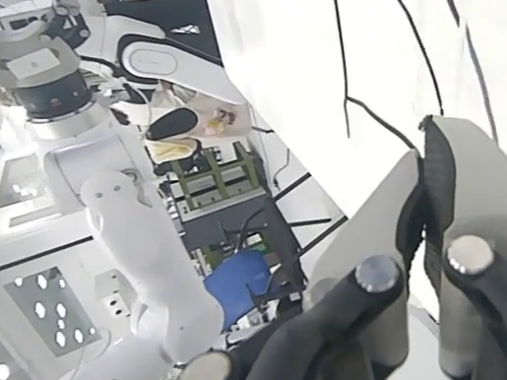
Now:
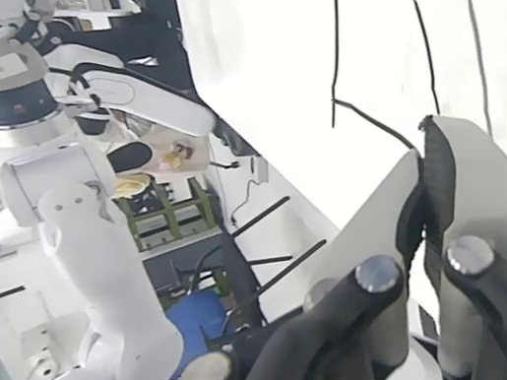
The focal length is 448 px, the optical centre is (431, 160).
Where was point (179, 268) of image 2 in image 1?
[226, 228]
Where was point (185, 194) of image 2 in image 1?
[231, 156]
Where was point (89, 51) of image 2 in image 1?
[132, 22]
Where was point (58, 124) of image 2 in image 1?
[93, 115]
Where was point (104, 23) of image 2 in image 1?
out of view
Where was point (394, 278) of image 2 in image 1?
on the gripper
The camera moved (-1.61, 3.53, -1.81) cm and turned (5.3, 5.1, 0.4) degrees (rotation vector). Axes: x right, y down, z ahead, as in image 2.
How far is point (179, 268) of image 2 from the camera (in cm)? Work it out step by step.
In image 1: (226, 228)
Lens distortion: too large to triangulate
Depth by eye ≈ 271.8 cm
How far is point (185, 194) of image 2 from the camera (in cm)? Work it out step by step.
In image 1: (231, 156)
Lens distortion: too large to triangulate
Depth by eye ≈ 412.2 cm
